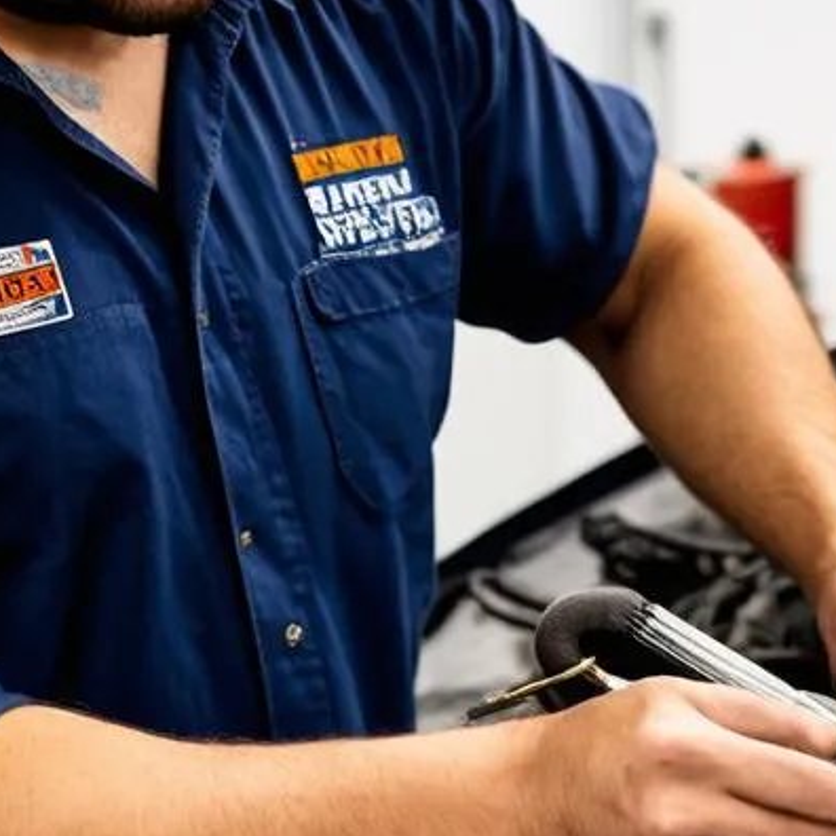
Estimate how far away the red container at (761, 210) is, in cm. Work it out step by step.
Endpoints: (714, 178), (798, 265)
True span ≈ 20.7 cm
Span in the image = sqrt((798 - 714)^2 + (265 - 178)^2) = 121 px
Focal length ≈ 2390 px
Distance from the camera = focal length * true span / span in the image = 2390 * 20.7 / 121 = 408.9 cm
